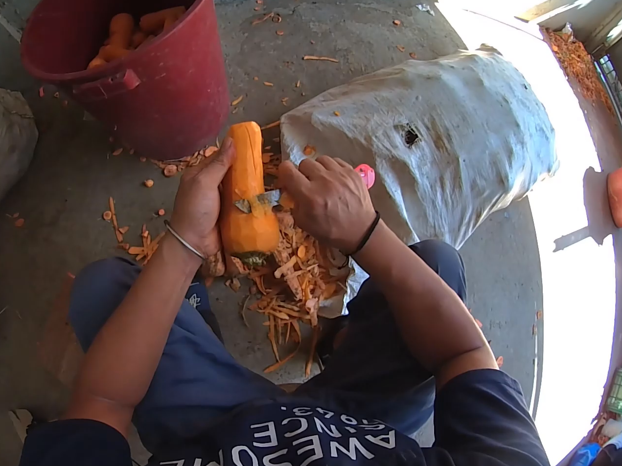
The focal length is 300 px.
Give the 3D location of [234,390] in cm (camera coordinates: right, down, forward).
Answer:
(-10.5, 24.0, 40.1)

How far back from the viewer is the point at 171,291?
0.294m

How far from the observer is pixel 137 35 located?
576 millimetres

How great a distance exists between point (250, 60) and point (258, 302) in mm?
786

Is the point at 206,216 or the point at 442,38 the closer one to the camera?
the point at 206,216

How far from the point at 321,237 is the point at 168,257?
0.172 m

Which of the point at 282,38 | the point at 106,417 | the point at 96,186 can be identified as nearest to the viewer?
the point at 106,417

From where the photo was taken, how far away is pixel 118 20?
50.6 centimetres

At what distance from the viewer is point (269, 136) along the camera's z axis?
88.1cm

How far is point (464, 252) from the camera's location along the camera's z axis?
931 mm

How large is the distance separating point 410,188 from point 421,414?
0.498 meters

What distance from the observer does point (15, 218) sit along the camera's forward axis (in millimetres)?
661

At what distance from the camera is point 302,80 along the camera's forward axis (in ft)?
2.947

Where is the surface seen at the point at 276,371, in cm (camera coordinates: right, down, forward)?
(-8.4, 39.4, 79.2)

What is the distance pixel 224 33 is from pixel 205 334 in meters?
1.028

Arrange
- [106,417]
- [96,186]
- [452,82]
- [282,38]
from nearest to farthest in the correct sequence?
1. [106,417]
2. [452,82]
3. [96,186]
4. [282,38]

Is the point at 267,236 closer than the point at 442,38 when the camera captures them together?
Yes

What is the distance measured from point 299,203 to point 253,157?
0.239 feet

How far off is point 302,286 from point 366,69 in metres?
0.770

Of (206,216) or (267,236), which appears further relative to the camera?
(267,236)

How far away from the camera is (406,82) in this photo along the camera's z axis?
673 millimetres

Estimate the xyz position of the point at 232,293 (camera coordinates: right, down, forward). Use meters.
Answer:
(-0.213, 0.170, 0.801)

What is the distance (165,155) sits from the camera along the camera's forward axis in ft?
2.601
